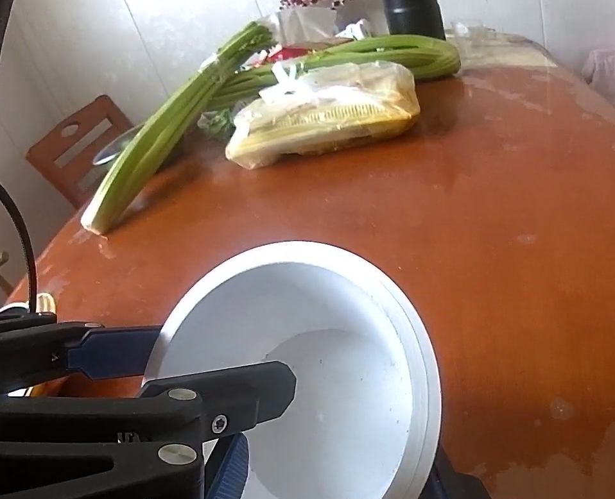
What depth would a depth sensor at the camera report for point [149, 389] (centimetres)? A rough figure will do.
From the lens, point [149, 389] is about 9 cm away.
Where along the depth axis is point [127, 127], counting from the camera (centimetres)? A rough figure will do.
Point [127, 127] lies at roughly 130 cm from the camera.
What distance is point [239, 174] from the camera at (centimetres)? A rough figure will do.
Looking through the camera, point [239, 174] is about 46 cm away.
what is the distance from camera to point [262, 242] minus the distance to point [36, 363]
I need it in centimetres. A rough figure will do.
The range offset of point [262, 242] beyond point [36, 363] is 22 cm.
What's the camera depth reading for point [144, 371] (centimetres)? A rough figure will do.
The camera depth at point [144, 371] is 14 cm.
how far point [36, 363] from point [149, 389]
I need it in centimetres. A rough figure will do.
The straight-line distance between point [36, 363] and point [149, 389] is 6 cm.
Tell me how far into the scene point [289, 320] sits, measured from the camera. I need it in centimetres. A rough figure will do.
From where the picture was taken, point [289, 320] is about 16 cm away.
